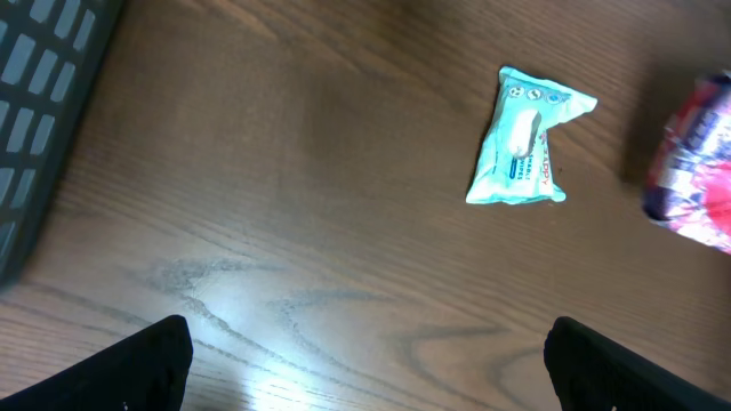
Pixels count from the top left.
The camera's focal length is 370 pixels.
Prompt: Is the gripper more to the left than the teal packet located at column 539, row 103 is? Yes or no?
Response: yes

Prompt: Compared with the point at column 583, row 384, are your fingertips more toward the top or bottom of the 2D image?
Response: top

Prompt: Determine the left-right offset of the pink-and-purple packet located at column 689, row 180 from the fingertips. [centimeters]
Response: 26.8 cm to the right

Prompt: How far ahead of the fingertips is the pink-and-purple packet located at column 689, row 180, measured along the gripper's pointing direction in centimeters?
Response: 21.4 cm

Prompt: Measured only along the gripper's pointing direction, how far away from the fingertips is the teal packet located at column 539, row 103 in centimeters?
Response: 28.3 cm

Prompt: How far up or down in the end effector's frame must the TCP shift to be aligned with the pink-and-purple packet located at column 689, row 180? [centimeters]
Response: 4.3 cm down

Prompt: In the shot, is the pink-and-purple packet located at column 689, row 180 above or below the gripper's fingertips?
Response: above

